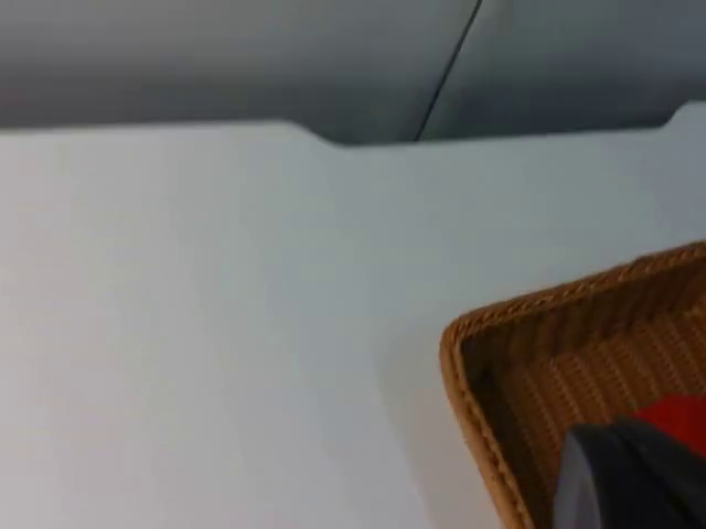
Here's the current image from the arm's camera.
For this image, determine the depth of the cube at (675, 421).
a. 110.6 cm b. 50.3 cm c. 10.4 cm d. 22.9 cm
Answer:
b.
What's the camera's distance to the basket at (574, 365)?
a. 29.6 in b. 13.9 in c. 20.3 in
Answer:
c.
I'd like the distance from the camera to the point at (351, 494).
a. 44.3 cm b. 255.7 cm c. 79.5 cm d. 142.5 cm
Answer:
a.
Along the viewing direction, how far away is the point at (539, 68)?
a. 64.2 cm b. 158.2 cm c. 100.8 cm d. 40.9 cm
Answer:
a.
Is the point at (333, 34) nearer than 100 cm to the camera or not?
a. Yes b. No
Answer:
a.
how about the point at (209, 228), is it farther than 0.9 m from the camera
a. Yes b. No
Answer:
b.
